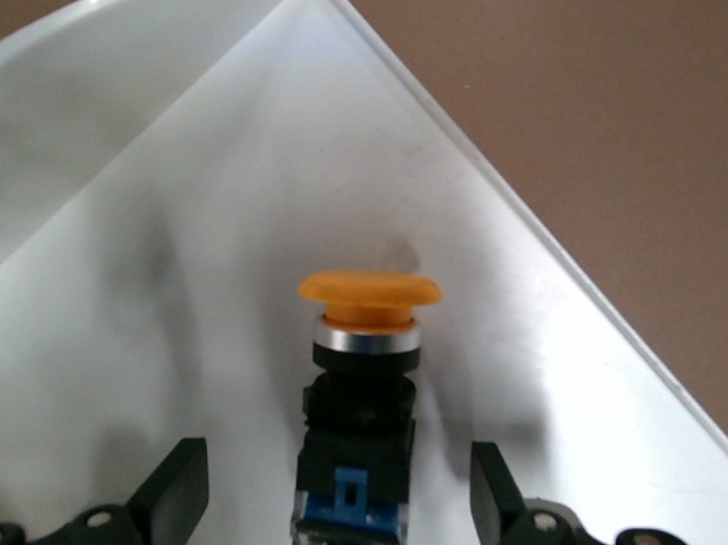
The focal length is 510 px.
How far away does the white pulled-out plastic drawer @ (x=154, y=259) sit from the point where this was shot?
Around 17.5 cm.
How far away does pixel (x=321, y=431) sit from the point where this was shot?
Around 13.2 cm.
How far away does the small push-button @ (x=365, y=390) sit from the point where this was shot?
Around 13.2 cm.
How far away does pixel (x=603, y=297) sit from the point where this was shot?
Around 34.7 cm.
